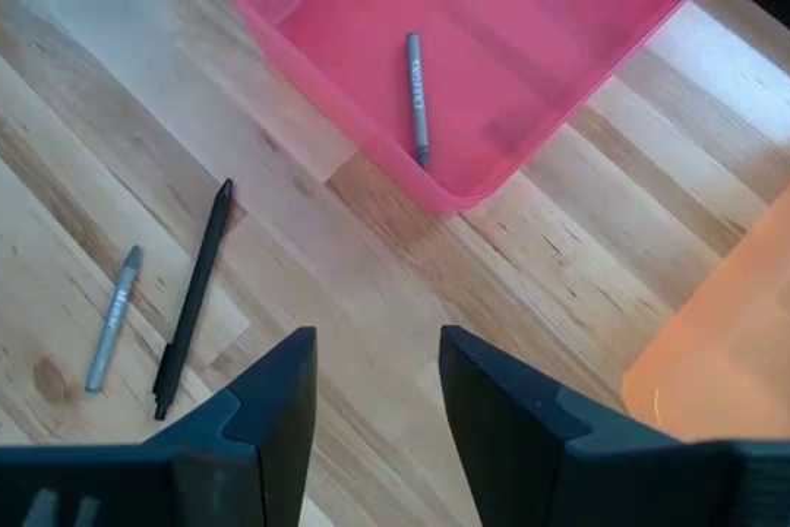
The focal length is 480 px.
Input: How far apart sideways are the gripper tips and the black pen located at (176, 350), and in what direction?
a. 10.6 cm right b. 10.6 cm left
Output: b
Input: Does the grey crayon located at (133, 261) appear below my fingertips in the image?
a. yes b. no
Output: b
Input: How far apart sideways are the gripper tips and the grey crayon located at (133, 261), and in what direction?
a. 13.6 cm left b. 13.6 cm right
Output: a
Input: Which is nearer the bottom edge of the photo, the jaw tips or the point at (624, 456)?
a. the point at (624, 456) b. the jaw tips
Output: a
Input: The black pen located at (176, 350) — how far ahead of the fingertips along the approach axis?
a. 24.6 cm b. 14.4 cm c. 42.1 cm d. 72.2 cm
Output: b
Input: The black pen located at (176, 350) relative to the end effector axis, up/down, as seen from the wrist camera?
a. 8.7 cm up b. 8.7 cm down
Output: b
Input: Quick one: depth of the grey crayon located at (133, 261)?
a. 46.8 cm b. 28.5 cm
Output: b
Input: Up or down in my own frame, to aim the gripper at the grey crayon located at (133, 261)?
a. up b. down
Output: b
